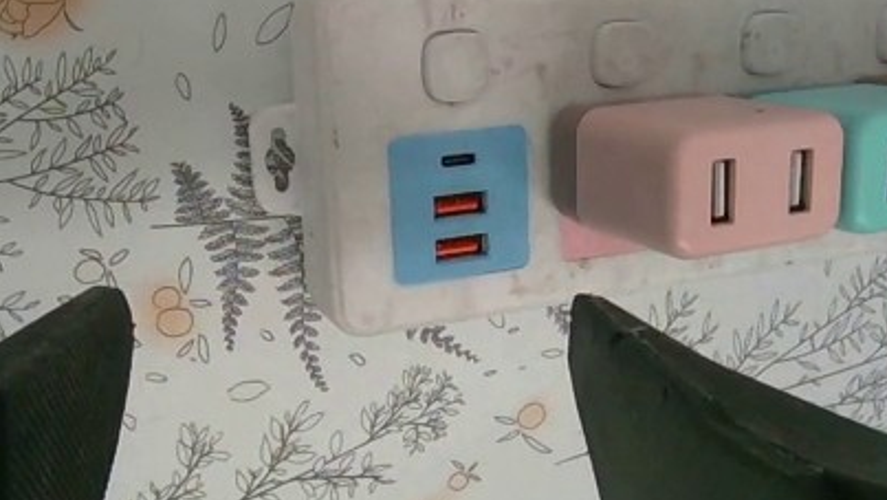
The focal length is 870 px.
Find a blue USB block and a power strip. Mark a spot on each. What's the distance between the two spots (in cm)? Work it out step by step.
Blue USB block: at (458, 186), depth: about 19.4 cm
Power strip: at (395, 60), depth: about 18.7 cm
Offset in the image plane: about 3.1 cm
Depth offset = 19.4 - 18.7 = 0.7 cm
Total distance = sqrt(offset in the image plane^2 + depth offset^2) = sqrt(3.1^2 + 0.7^2) = 3.2 cm
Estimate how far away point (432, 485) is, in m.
0.243
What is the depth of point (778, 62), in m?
0.212
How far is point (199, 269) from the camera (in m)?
0.213
